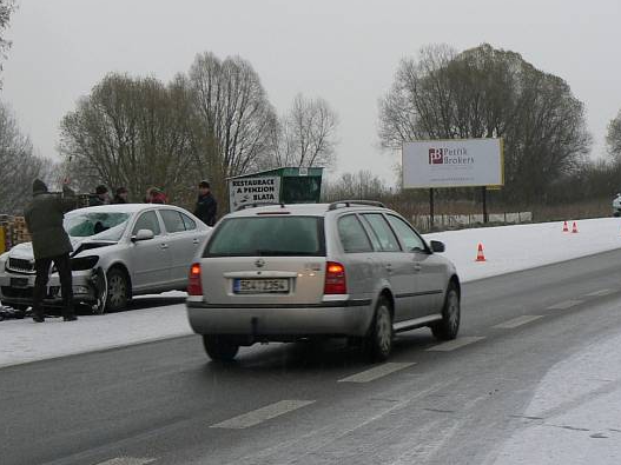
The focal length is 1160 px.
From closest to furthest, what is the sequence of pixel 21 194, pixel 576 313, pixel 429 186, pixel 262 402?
pixel 262 402, pixel 576 313, pixel 429 186, pixel 21 194

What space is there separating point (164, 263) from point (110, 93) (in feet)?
188

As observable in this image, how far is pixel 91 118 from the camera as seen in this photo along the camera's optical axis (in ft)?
238

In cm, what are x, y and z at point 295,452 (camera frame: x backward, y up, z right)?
(-664, -126, -9)

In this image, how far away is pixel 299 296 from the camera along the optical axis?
10.3 m

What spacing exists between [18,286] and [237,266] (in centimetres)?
681

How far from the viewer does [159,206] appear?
18190 mm

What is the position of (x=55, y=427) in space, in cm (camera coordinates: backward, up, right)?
(-776, -130, -169)

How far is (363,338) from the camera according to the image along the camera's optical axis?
415 inches

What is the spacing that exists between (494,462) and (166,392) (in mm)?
3670

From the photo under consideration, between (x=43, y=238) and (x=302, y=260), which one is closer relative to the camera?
(x=302, y=260)

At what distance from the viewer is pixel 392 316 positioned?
11100 mm

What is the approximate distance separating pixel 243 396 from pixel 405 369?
1861 mm

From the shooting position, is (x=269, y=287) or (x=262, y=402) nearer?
(x=262, y=402)

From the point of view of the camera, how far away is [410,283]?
1156cm

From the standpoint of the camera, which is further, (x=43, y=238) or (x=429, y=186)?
(x=429, y=186)

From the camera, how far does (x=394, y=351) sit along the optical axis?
11643mm

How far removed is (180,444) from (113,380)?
3072 mm

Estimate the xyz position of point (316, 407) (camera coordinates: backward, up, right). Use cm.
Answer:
(-824, -124, 4)

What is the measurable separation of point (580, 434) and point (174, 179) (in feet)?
210

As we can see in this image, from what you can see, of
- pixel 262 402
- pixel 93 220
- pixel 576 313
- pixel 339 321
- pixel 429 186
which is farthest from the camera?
pixel 429 186

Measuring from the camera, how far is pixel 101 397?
9054mm

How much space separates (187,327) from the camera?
14.6 meters
